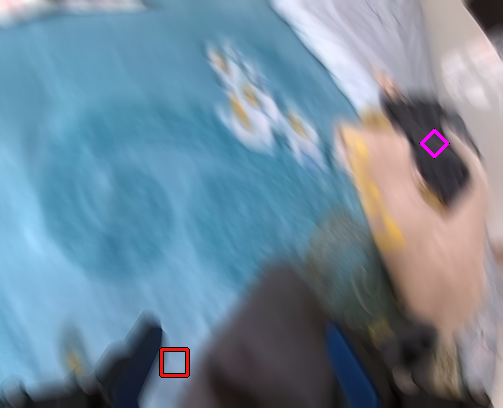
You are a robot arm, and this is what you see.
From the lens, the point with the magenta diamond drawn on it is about 40.0 cm away.
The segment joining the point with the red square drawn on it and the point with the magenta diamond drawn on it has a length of 49.4 cm.
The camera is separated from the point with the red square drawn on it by 19.2 cm.
